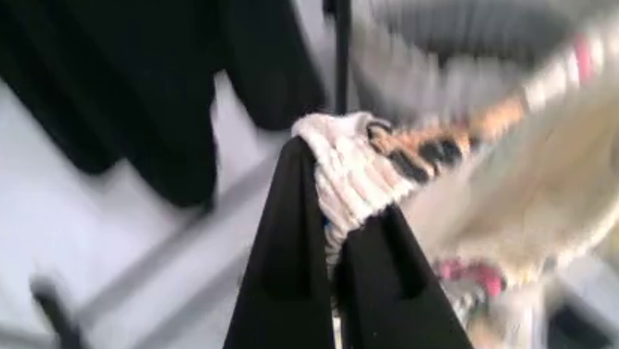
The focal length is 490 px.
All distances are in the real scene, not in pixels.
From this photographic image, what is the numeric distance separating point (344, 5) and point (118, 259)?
2.323ft

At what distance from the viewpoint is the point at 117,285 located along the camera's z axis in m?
1.007

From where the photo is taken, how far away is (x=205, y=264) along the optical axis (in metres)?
1.027

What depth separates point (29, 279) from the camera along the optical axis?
1.018 m

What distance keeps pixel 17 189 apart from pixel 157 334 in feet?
1.675

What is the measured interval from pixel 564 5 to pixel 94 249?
41.40 inches

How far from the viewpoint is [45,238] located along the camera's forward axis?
3.477ft

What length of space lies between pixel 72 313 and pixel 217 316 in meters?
0.304

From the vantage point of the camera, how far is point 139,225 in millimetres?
1073

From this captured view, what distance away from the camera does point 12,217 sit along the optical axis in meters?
1.084

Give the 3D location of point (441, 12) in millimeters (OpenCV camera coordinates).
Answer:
(268, -329, 1001)

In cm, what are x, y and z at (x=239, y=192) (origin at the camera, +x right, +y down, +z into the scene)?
(-16.0, 4.2, 110.8)

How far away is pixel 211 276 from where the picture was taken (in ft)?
3.334

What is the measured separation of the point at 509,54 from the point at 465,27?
10.7cm

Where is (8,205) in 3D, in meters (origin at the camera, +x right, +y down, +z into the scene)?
(-0.707, 0.075, 1.098)

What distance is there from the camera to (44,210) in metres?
1.092

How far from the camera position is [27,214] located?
108.8 centimetres
